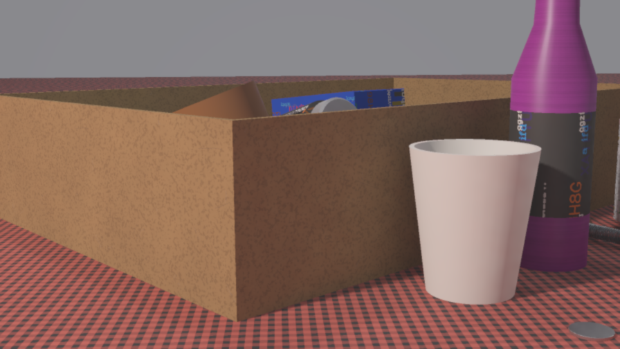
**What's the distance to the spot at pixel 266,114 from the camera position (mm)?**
580 mm

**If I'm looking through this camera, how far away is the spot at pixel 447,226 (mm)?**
451 mm

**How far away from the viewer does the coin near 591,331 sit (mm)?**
408 mm

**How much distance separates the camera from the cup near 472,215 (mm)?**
442 mm

